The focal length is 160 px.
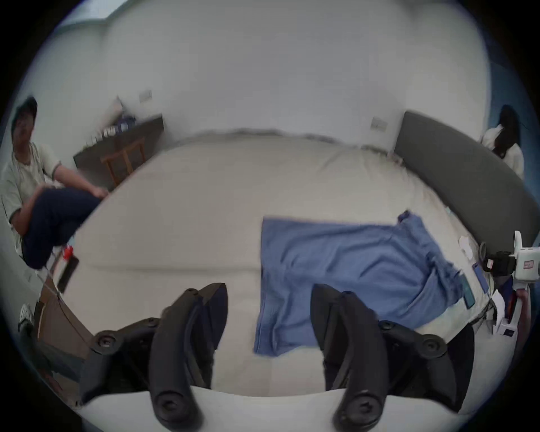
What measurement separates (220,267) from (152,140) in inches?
61.31

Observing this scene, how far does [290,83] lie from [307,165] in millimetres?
798

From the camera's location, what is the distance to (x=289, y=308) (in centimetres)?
27.6

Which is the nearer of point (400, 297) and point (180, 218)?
point (400, 297)

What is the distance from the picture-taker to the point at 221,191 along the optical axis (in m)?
0.564

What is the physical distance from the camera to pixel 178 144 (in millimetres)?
1037

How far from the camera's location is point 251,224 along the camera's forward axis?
446 mm

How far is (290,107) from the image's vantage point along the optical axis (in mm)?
1089

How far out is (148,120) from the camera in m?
0.955

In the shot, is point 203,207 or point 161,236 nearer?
point 161,236

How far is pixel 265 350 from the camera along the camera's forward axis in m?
0.217

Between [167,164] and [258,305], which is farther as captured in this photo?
[167,164]

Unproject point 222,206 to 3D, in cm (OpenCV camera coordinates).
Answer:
(-15.4, -3.2, 49.5)

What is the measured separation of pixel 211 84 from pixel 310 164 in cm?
107.0

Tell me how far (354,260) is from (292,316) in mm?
212

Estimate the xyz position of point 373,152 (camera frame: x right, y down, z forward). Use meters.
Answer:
(0.977, -0.615, 1.236)

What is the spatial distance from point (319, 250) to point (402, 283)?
0.835ft

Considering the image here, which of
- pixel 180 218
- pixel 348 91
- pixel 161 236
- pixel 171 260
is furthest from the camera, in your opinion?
pixel 348 91

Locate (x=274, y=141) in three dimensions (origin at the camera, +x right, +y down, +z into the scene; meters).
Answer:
(0.032, -0.543, 1.073)

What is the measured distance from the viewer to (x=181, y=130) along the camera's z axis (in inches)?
47.64

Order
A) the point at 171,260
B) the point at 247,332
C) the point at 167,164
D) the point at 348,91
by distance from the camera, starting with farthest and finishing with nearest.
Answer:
1. the point at 348,91
2. the point at 167,164
3. the point at 171,260
4. the point at 247,332

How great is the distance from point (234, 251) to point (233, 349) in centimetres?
22.3

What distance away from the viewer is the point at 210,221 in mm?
444
